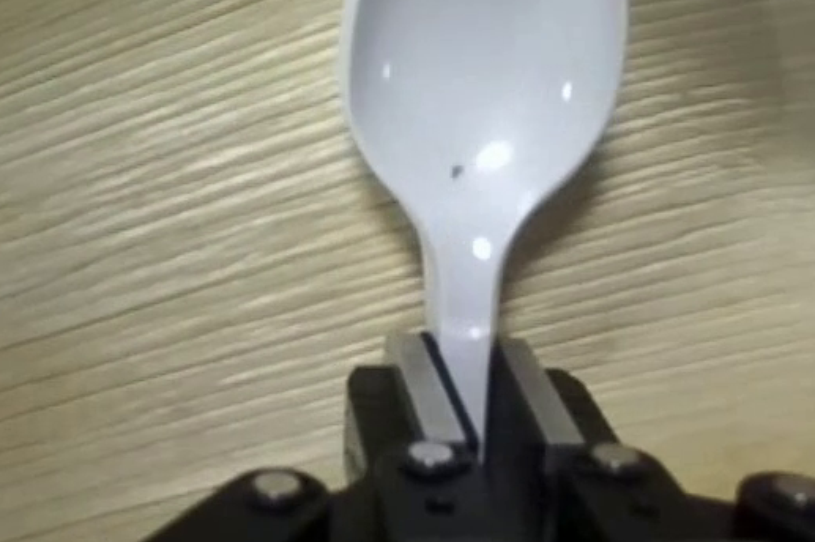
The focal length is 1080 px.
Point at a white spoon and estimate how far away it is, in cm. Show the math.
Pixel: (489, 11)
Edge pixels: (340, 61), (597, 142)
Span in the image = √((597 − 340)² + (142 − 61)²) = 269 px
Real span ≈ 3.8 cm
Depth = focal length × real span ÷ span in the image = 1080 × 3.8 ÷ 269 = 15.3 cm
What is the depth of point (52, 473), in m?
0.169
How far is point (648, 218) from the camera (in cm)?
15.8
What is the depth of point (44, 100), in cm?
15.9
